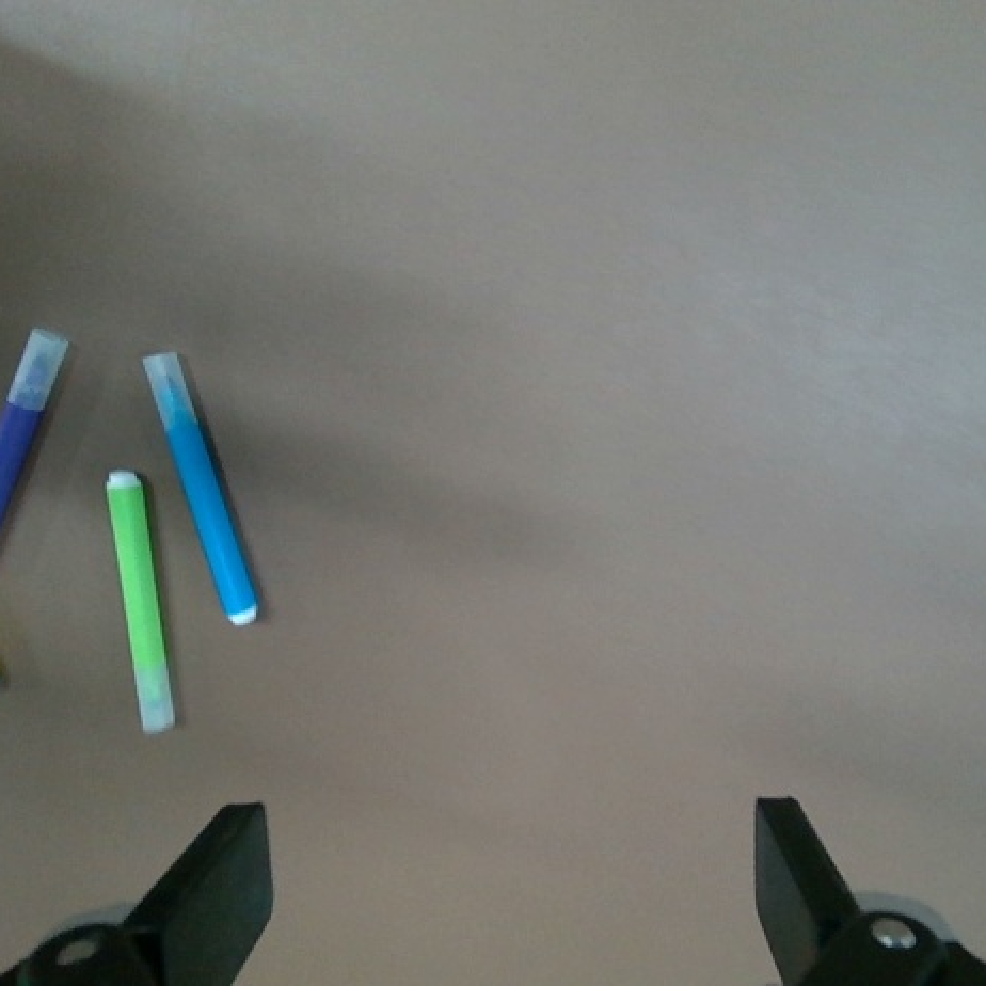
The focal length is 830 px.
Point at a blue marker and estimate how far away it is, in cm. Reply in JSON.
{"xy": [212, 521], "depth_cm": 38.9}
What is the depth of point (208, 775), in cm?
43.5
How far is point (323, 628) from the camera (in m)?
0.413
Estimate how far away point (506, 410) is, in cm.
38.5
